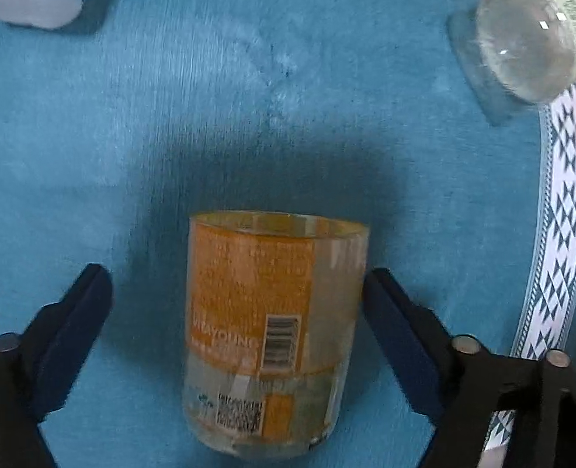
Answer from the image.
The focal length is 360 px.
### Quick one: depth of pixel (81, 306)? Answer in centimetres. Reply in plain English.
Maybe 8.6 cm.

### Does pixel (57, 395) or pixel (454, 48) sit farther from the camera? Reply in plain English.
I think pixel (454, 48).

### I need to know which is nearer the camera, pixel (267, 255) or pixel (469, 31). Reply in plain English.
Pixel (267, 255), it seems.

### Next, the distance between pixel (454, 48) and pixel (469, 31). Answer in centimetres. Reply in plain English.
Around 1.6 cm.

